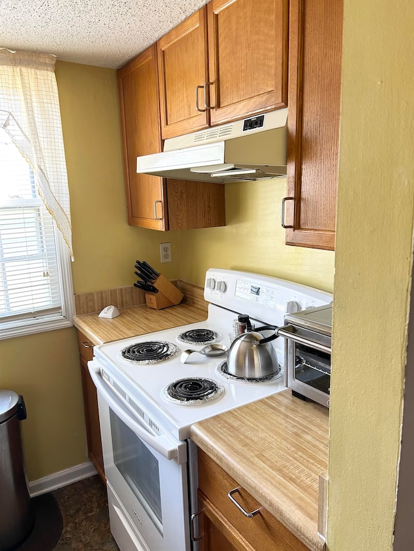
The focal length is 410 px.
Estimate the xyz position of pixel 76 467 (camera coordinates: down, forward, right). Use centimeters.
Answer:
(112, 239, -76)

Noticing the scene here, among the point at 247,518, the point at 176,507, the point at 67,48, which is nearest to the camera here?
the point at 247,518

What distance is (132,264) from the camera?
247cm

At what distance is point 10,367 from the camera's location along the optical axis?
216cm

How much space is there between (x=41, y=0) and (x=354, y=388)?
1615 mm

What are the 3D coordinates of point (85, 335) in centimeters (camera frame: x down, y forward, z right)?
(31, 213, -63)

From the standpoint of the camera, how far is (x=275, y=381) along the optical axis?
1447 mm

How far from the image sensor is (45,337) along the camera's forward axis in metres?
2.23

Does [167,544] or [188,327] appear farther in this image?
[188,327]

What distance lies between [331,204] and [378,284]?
66 centimetres

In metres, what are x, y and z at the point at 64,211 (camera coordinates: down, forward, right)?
(-0.33, 2.09, -0.73)

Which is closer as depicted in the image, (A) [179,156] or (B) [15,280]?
(A) [179,156]

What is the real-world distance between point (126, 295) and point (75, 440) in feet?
2.90

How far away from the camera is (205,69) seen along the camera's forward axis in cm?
157

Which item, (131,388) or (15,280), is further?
(15,280)

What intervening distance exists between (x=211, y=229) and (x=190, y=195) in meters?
0.27

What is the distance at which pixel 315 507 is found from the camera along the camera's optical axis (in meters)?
0.85

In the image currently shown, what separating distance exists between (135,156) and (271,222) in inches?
34.2

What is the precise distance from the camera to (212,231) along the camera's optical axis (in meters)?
2.26

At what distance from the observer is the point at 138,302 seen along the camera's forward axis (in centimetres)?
251

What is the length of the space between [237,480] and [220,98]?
1.27 meters

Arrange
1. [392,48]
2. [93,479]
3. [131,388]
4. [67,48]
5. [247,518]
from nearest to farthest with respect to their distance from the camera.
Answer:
1. [392,48]
2. [247,518]
3. [131,388]
4. [67,48]
5. [93,479]

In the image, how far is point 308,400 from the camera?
1304 millimetres
